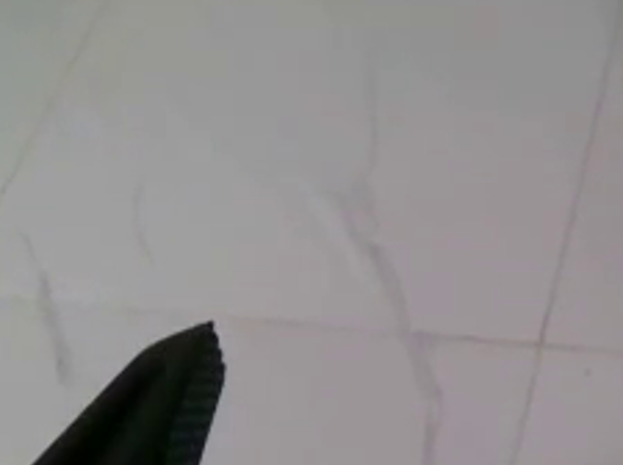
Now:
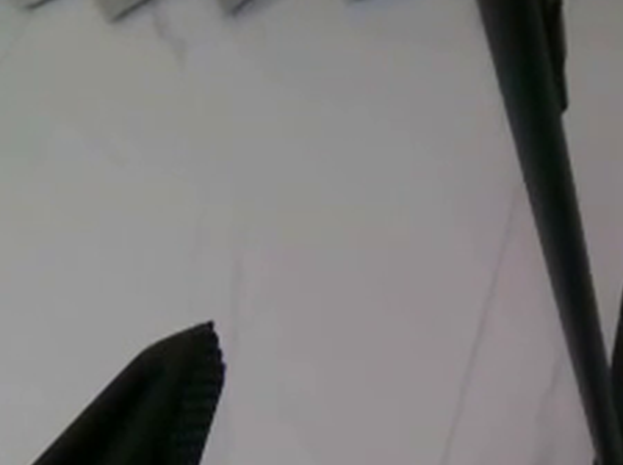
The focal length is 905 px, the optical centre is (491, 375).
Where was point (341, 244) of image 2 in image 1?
[464, 52]
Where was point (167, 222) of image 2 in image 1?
[303, 52]
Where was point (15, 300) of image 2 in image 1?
[174, 128]
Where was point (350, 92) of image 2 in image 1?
out of view
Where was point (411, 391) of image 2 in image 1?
[538, 161]
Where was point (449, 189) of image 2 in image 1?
out of view
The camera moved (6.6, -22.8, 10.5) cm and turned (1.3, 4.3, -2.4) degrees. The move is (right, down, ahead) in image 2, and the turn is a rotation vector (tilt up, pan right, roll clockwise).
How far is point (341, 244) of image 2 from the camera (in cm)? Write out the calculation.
Same point in image 1: (464, 52)
Lens distortion: small
Corrected for the turn = (464, 52) rotated by (-1.3, -4.3, 2.4) degrees = (409, 71)
Shift in y = 71 - 244 = -173 px
Pixels from centre = 71 - 375 = -304 px
Depth = (focal length * move down - pixels from centre * move ahead) / shift = (905 * (-22.8) - (-304) * 10.5) / (-173) = (-20634 - (-3192)) / (-173) = -17442 / (-173) = 100.8 cm
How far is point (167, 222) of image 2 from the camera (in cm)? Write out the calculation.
Same point in image 1: (303, 52)
Lens distortion: small
Corrected for the turn = (303, 52) rotated by (-1.3, -4.3, 2.4) degrees = (246, 60)
Shift in y = 60 - 222 = -162 px
Pixels from centre = 60 - 375 = -315 px
Depth = (focal length * move down - pixels from centre * move ahead) / shift = (905 * (-22.8) - (-315) * 10.5) / (-162) = (-20634 - (-3307.5)) / (-162) = -17326.5 / (-162) = 107.0 cm
